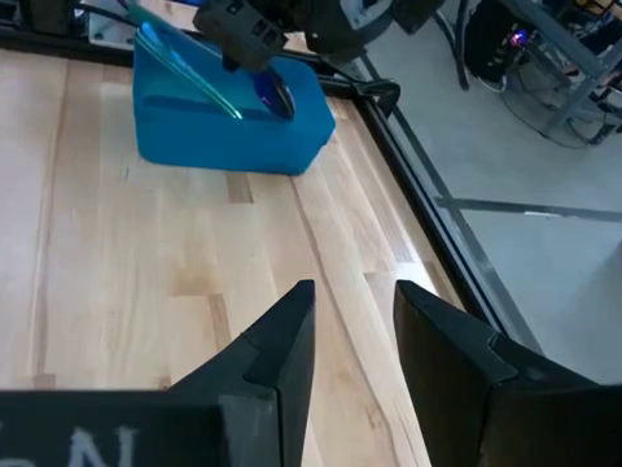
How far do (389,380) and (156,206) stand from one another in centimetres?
23.9

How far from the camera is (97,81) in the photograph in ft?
1.452

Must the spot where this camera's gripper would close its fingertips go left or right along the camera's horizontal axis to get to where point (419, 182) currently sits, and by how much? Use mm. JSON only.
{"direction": "right", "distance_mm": 111}

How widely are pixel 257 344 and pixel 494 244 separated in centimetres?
202.2

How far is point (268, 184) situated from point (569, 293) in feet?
6.232

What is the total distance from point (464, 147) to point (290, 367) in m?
2.572

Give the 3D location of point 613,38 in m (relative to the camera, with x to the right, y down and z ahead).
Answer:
(2.050, -1.319, 2.734)

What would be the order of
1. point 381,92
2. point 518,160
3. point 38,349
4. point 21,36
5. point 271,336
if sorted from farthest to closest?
point 518,160 > point 381,92 > point 21,36 > point 38,349 > point 271,336

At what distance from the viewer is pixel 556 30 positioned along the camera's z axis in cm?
286.1

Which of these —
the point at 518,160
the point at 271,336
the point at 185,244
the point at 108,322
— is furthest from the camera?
the point at 518,160

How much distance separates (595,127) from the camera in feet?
10.395

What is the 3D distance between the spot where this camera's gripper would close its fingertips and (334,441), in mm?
214

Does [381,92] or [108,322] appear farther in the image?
[381,92]

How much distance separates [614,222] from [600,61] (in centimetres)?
107.6

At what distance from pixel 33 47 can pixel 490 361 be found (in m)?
0.525

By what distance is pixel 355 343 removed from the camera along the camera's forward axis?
0.339 metres

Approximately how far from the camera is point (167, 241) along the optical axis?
0.344 meters

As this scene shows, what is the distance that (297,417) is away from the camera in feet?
0.227

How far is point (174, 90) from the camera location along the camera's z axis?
437 mm

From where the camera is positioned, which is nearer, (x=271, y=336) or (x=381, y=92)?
(x=271, y=336)

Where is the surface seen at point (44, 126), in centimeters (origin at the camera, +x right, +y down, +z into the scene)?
(-23.8, -9.6, 37.9)

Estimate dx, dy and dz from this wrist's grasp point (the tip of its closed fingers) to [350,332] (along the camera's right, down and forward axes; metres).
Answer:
(0.018, 0.063, 0.235)

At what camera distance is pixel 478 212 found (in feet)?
6.681

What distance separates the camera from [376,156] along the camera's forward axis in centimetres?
52.1

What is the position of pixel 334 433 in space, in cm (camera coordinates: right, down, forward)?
(1.7, 13.7, 28.7)

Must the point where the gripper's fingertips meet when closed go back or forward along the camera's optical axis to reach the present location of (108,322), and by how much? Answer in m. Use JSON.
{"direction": "forward", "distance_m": 0.178}

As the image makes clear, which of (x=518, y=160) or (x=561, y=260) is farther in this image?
(x=518, y=160)
